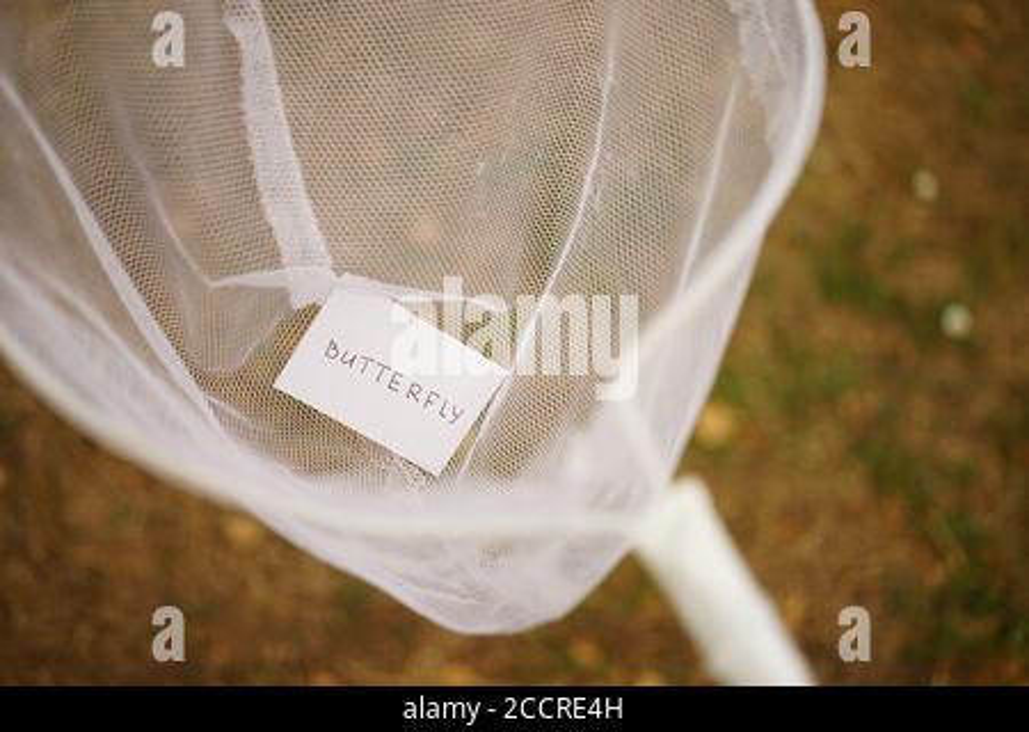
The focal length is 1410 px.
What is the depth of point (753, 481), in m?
0.554
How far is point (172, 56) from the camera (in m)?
0.474
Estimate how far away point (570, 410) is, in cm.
48.4
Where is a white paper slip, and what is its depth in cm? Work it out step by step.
Position in the image: (392, 378)
Edges: (302, 337), (479, 415)
Size in pixels = √((479 − 302)² + (415 − 337)²) = 193 px
Actual size ≈ 6.7 cm
Distance = focal length × actual size / size in pixels = 1410 × 6.7 / 193 = 48.9 cm
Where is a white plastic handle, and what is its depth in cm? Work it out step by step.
Position in the image: (716, 593)
Edges: (661, 502), (776, 685)
Size in pixels = √((776 − 661)² + (685 − 502)²) = 216 px
Actual size ≈ 8.3 cm
Distance = focal length × actual size / size in pixels = 1410 × 8.3 / 216 = 54.2 cm
